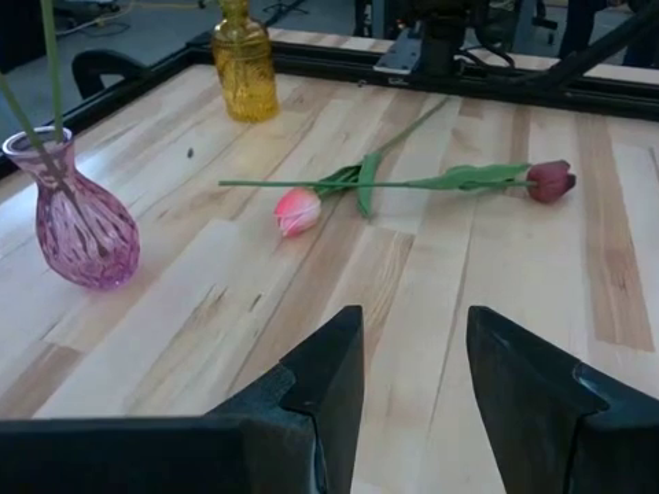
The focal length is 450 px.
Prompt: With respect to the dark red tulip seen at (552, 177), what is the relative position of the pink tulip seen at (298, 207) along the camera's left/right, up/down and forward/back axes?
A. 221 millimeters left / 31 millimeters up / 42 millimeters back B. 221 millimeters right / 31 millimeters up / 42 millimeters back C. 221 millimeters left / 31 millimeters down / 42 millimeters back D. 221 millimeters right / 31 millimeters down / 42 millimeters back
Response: C

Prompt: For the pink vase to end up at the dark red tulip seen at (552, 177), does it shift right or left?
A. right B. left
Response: A

